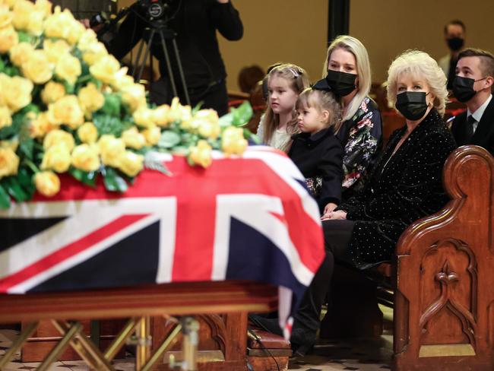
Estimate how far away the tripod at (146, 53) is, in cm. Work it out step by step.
Opposite edges: (156, 20), (174, 97)
True span ≈ 30.5 cm
Span in the image = √((174 − 156)² + (97 − 20)²) = 79 px
Focal length ≈ 1850 px
Distance = focal length × true span ÷ span in the image = 1850 × 30.5 ÷ 79 = 714.2 cm
